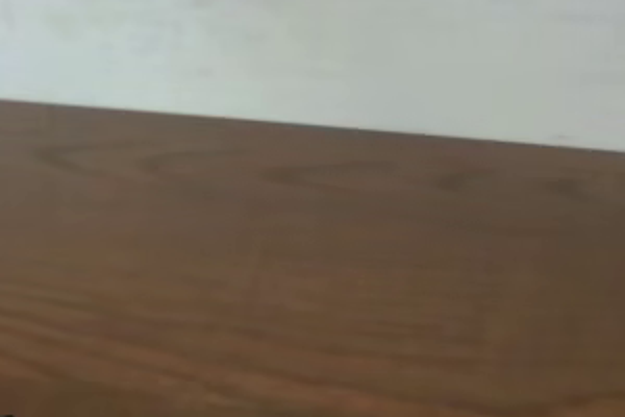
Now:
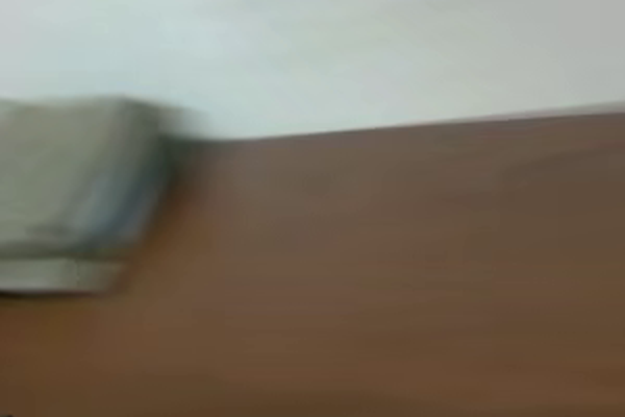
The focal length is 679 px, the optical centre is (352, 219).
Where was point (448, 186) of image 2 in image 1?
[181, 182]
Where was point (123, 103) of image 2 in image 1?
out of view
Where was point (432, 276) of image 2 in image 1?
[148, 270]
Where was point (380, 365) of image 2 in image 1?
[75, 358]
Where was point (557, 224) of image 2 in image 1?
[279, 233]
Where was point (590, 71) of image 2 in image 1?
[332, 96]
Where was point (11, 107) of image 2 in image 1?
out of view
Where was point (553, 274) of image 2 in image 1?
[267, 281]
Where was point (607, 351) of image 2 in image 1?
[304, 358]
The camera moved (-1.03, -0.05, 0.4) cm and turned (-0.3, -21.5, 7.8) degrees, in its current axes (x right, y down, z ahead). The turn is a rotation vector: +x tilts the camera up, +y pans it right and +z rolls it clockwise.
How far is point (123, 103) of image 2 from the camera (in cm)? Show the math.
Same point in image 1: out of view, so can't triangulate
Estimated depth ≈ 65.9 cm
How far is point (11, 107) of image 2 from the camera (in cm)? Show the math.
Same point in image 1: out of view, so can't triangulate
Estimated depth ≈ 70.6 cm
